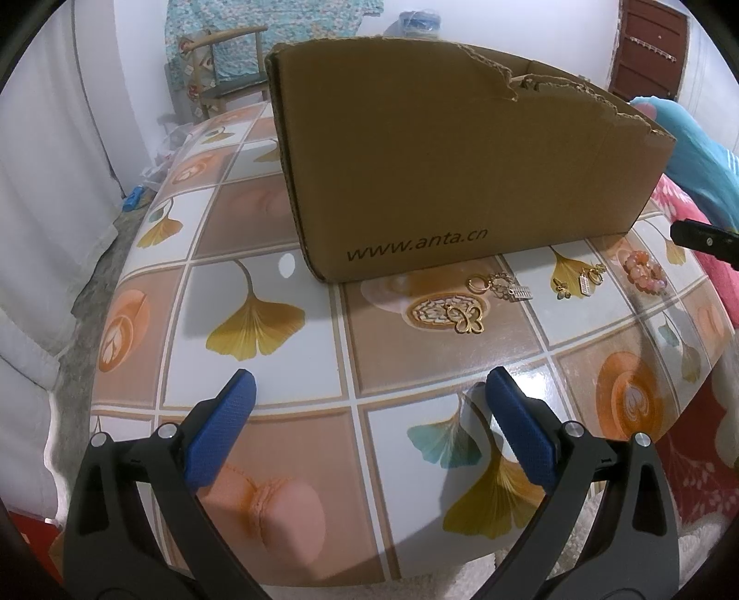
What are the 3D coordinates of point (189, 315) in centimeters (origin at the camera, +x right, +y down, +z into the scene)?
(-9.8, 1.1, 13.0)

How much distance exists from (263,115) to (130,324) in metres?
0.354

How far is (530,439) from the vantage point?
6.9cm

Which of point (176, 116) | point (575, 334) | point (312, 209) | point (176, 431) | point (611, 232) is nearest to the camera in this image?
point (176, 431)

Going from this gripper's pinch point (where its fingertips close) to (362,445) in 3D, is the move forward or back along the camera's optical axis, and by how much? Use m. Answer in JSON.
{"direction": "back", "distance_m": 0.033}

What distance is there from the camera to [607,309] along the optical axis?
0.135 metres

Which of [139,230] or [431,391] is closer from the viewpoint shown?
[431,391]

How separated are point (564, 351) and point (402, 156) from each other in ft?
0.397

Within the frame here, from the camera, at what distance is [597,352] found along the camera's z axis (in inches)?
4.62

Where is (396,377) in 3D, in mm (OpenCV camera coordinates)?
(10, 34, 115)

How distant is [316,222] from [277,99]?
0.052m

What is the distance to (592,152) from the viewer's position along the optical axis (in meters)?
0.101

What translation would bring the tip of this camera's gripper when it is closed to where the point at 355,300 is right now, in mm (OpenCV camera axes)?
(-7, -32, 9)

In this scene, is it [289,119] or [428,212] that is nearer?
[289,119]

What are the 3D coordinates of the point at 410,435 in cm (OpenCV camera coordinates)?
(1.5, 5.4, 9.9)

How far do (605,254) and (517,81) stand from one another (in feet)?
0.553

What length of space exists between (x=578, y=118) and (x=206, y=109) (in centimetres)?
149.1

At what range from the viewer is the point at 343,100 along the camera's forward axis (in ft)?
0.234

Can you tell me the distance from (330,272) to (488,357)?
0.277 ft

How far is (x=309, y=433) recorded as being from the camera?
0.099 metres

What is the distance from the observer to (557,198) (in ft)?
0.417

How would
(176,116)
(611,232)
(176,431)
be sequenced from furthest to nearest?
(176,116) > (611,232) > (176,431)

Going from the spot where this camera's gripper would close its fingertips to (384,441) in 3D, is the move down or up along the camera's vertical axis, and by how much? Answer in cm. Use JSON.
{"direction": "down", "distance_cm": 2.1}

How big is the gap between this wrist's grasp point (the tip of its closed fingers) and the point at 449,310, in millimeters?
47

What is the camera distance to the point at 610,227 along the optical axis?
0.552 feet

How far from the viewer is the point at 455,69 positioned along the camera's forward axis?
0.066 meters
